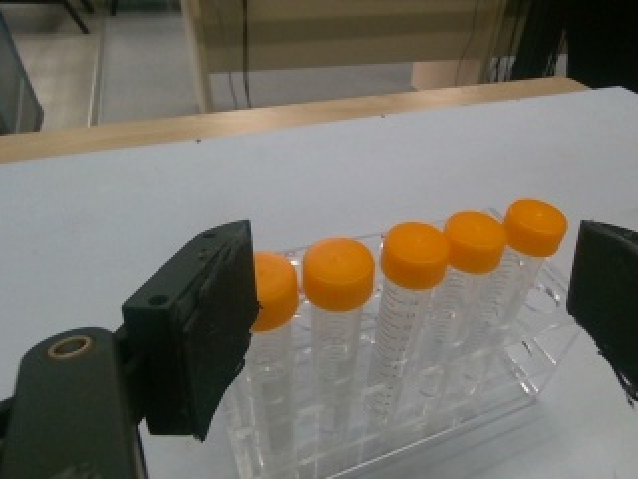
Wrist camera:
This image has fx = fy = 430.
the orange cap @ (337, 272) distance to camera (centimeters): 12
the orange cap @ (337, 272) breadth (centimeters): 2
